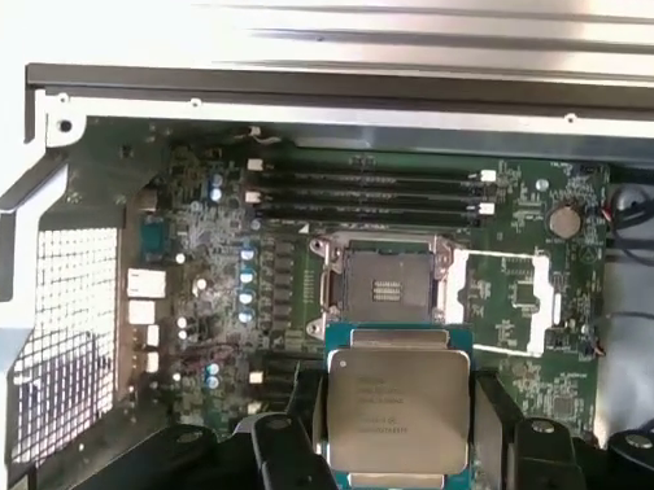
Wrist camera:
range to the hinged load plate at x=511, y=292 ... 13.1 inches.
depth to the green motherboard at x=201, y=250 ... 13.7 inches.
closest between the cpu at x=399, y=414 and the surface at x=223, y=139 ... The cpu at x=399, y=414.
the surface at x=483, y=204 camera range ... 12.4 inches.
distance camera to the surface at x=317, y=285 ... 13.5 inches.
the surface at x=74, y=316 depth value ... 10.7 inches.
the surface at x=554, y=292 observed depth ... 11.7 inches.
the surface at x=306, y=206 z distance from camera ... 13.3 inches.
